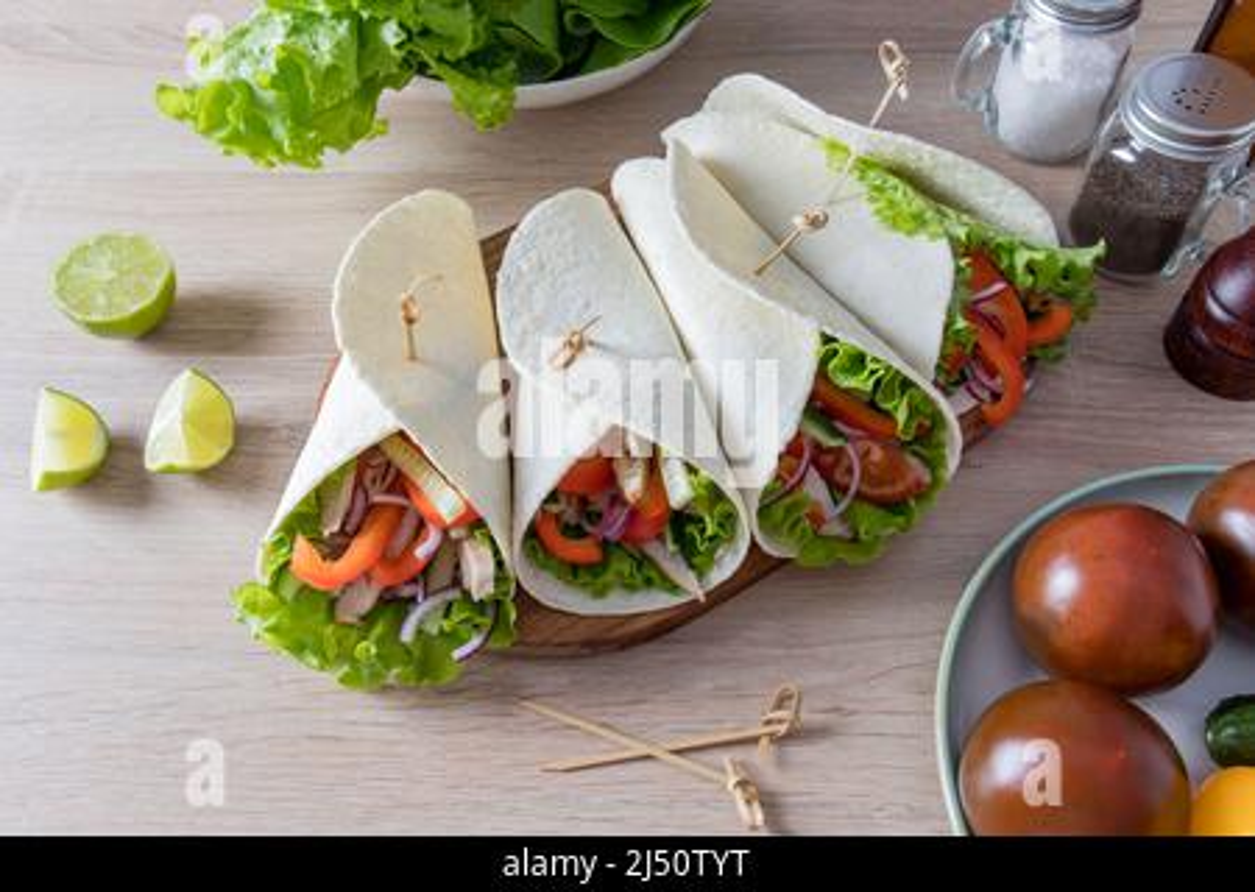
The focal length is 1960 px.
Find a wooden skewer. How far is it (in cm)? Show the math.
Pixel: (759, 734)
Endpoints: (545, 770), (799, 714)
Size in the image = sqrt((799 - 545)^2 + (770 - 714)^2) = 260 px
Actual size: about 10.0 cm
Distance from the camera = focal length * actual size / size in the image = 1960 * 10.0 / 260 = 75.4 cm
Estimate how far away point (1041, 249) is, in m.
0.80
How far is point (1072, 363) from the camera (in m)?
0.84
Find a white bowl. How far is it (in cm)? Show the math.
Pixel: (573, 85)
Endpoints: (422, 98), (701, 20)
Size in the image = sqrt((701 - 422)^2 + (98 - 20)^2) = 290 px
Actual size: about 13.3 cm
Distance from the camera = focal length * actual size / size in the image = 1960 * 13.3 / 290 = 89.9 cm
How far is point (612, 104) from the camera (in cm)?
93.4
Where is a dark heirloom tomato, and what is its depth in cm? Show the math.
Pixel: (1072, 767)
Endpoints: (963, 754), (1189, 784)
Size in the image = sqrt((1189 - 963)^2 + (784 - 754)^2) = 228 px
Actual size: about 7.9 cm
Distance from the camera = focal length * actual size / size in the image = 1960 * 7.9 / 228 = 67.9 cm
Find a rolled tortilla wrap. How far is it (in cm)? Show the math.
Pixel: (397, 472)
Endpoints: (369, 684), (436, 193)
Size in the image = sqrt((436 - 369)^2 + (684 - 193)^2) = 496 px
Actual size: about 19.2 cm
Distance from the camera = focal length * actual size / size in the image = 1960 * 19.2 / 496 = 75.9 cm
